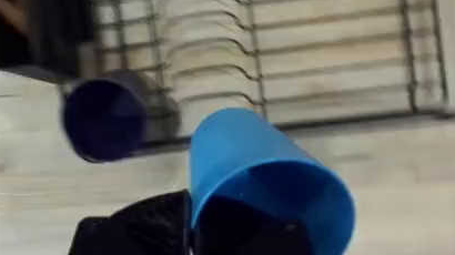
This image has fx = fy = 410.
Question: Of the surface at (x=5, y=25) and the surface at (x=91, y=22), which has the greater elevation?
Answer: surface at (x=5, y=25)

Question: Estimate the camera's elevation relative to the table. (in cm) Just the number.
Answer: 46.3

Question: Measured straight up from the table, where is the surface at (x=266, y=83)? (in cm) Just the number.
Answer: 0.0

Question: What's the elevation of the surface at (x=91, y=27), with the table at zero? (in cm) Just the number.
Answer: 2.7

